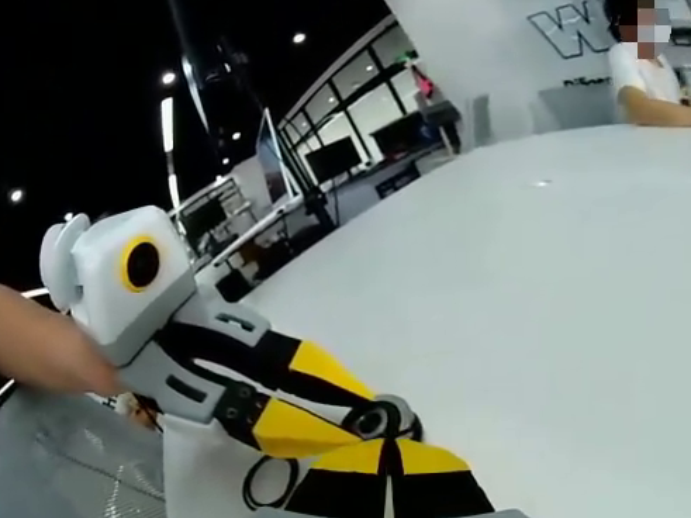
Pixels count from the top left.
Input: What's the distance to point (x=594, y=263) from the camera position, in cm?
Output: About 16.5 cm.
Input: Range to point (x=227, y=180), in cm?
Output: I'd say 470.6 cm.
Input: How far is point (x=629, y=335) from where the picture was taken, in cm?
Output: 10.0 cm or so.
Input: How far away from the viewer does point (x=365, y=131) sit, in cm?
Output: Roughly 395.3 cm.
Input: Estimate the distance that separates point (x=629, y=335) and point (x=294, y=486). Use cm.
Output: They're about 20.8 cm apart.
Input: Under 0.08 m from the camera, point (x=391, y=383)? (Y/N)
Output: N
